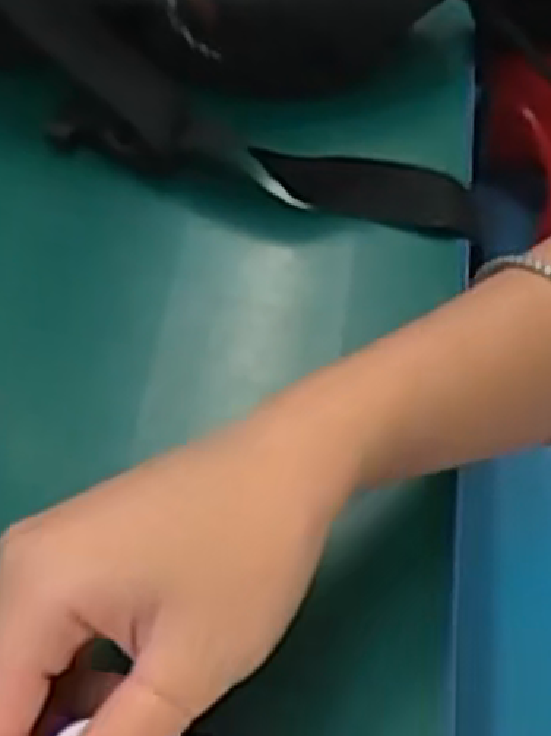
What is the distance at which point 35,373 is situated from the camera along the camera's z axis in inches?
16.12

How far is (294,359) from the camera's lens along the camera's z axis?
0.416 meters

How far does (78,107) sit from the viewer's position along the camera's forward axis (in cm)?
46.8

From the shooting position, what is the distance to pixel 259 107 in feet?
1.624

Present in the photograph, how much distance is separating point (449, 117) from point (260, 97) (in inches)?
3.69

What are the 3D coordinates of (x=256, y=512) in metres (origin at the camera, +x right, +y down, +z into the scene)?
(-0.005, 0.036, 0.290)

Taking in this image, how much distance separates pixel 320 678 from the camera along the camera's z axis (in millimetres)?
361

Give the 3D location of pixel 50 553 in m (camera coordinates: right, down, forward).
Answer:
(-0.052, 0.043, 0.277)

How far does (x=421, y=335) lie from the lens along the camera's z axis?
13.06 inches

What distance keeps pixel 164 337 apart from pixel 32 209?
83 millimetres

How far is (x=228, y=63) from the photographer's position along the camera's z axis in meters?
0.487

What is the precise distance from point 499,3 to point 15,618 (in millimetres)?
803

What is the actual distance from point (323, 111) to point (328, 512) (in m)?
0.260

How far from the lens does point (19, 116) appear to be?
48.0 cm

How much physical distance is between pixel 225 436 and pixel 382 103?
0.868ft

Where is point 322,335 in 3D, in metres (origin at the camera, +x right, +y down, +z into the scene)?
(0.017, -0.012, 0.424)

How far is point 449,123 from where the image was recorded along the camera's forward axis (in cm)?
53.5
